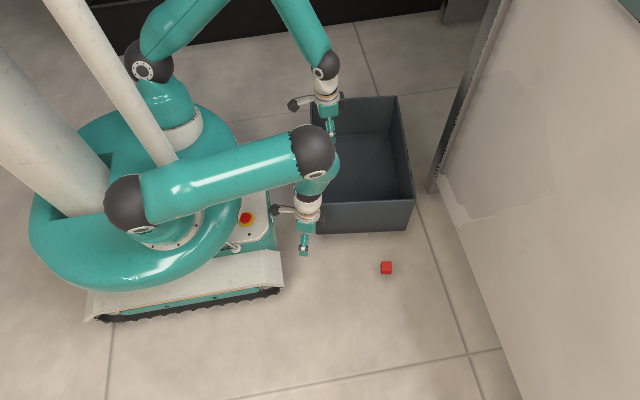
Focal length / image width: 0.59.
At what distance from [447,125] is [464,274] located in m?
0.46

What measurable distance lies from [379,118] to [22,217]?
1.32 m

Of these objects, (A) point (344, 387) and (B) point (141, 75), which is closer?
(B) point (141, 75)

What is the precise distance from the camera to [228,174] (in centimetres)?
64.0

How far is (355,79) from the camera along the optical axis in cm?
163.8

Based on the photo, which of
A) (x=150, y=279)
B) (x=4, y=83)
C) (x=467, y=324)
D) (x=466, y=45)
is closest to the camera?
(x=4, y=83)

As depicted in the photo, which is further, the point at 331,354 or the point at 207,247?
the point at 331,354

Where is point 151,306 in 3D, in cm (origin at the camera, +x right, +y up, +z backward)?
(-48.0, -30.3, -109.0)

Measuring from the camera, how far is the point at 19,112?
2.263 feet

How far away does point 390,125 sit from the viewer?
142.6 cm

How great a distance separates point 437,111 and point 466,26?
569 millimetres

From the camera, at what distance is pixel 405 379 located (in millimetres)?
1038

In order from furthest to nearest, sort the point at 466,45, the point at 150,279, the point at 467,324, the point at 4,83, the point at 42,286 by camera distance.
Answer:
the point at 466,45, the point at 42,286, the point at 467,324, the point at 150,279, the point at 4,83

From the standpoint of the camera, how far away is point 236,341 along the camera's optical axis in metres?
1.11

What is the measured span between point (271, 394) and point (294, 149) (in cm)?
73.3

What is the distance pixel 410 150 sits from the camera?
1433 mm

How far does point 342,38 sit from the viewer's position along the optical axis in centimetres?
178.0

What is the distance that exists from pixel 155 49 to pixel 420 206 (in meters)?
0.92

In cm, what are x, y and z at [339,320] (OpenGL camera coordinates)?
(5.7, -35.4, -112.5)

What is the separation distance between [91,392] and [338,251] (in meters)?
0.80

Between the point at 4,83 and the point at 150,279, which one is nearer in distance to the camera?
the point at 4,83

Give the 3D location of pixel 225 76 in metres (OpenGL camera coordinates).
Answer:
(-0.415, 0.542, -1.681)

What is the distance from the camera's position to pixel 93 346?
1117mm
